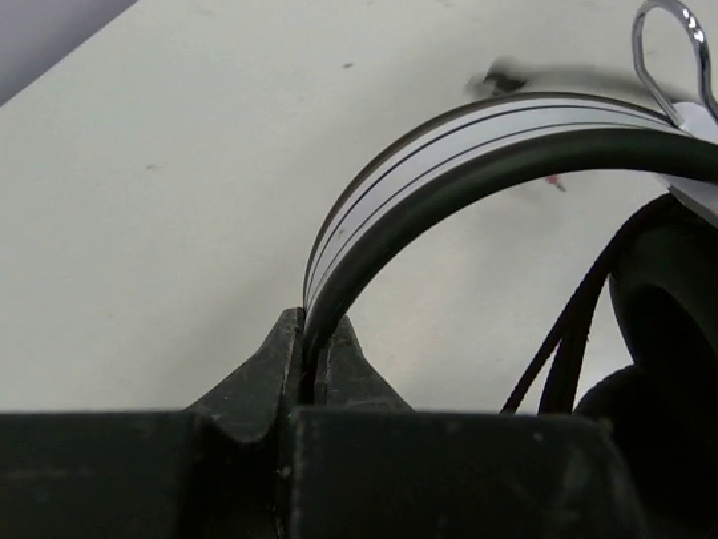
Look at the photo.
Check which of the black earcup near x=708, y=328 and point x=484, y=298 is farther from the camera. Point x=484, y=298
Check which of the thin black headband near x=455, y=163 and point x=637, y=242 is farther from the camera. Point x=637, y=242
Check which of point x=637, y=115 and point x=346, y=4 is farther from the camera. Point x=346, y=4
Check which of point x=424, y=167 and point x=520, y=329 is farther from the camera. Point x=520, y=329
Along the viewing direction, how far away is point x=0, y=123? About 19.4 inches
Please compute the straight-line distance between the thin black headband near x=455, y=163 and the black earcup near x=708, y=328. About 3.4 inches
